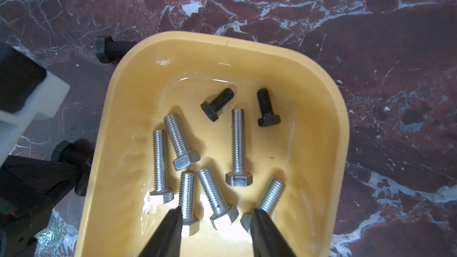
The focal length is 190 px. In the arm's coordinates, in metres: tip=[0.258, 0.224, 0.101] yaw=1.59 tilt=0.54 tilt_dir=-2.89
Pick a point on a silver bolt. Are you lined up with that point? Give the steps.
Silver bolt: pixel (239, 178)
Spot straight below the gripper: (228, 173)
Error right in the image ≈ 0.010 m
Error up in the image ≈ -0.002 m
Image right, in the arm's axes = (cos(yaw), sin(yaw)) = (cos(1.59), sin(1.59)) = (-0.019, 1.000)
Image up, in the arm's axes = (-sin(yaw), cos(yaw)) = (-1.000, -0.019)
Move = error right × image right + error up × image up = 0.010 × (-0.019, 1.000) + (-0.002) × (-1.000, -0.019) = (0.002, 0.010) m
Goal = tip + move = (0.258, 0.224) + (0.002, 0.010) = (0.260, 0.234) m
Distance to move = √(0.002² + 0.010²) = 0.010 m
Lined up (within 0.02 m)? 0.010 < 0.02, so yes
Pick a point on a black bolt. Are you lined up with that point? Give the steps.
Black bolt: pixel (211, 108)
Spot straight below the gripper: (228, 173)
Error right in the image ≈ -0.016 m
Error up in the image ≈ 0.055 m
Image right, in the arm's axes = (cos(yaw), sin(yaw)) = (cos(1.59), sin(1.59)) = (-0.019, 1.000)
Image up, in the arm's axes = (-sin(yaw), cos(yaw)) = (-1.000, -0.019)
Move = error right × image right + error up × image up = -0.016 × (-0.019, 1.000) + 0.055 × (-1.000, -0.019) = (-0.055, -0.017) m
Goal = tip + move = (0.258, 0.224) + (-0.055, -0.017) = (0.203, 0.207) m
Distance to move = √((-0.055)² + (-0.017)²) = 0.058 m
Lined up (within 0.02 m)? 0.058 ≥ 0.02, so no
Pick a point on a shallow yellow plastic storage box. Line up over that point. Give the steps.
Shallow yellow plastic storage box: pixel (177, 68)
Spot straight below the gripper: (228, 173)
Error right in the image ≈ -0.048 m
Error up in the image ≈ 0.090 m
Image right, in the arm's axes = (cos(yaw), sin(yaw)) = (cos(1.59), sin(1.59)) = (-0.019, 1.000)
Image up, in the arm's axes = (-sin(yaw), cos(yaw)) = (-1.000, -0.019)
Move = error right × image right + error up × image up = -0.048 × (-0.019, 1.000) + 0.090 × (-1.000, -0.019) = (-0.089, -0.050) m
Goal = tip + move = (0.258, 0.224) + (-0.089, -0.050) = (0.169, 0.174) m
Distance to move = √((-0.089)² + (-0.050)²) = 0.102 m
Lined up already (within 0.02 m)? 0.102 ≥ 0.02, so no
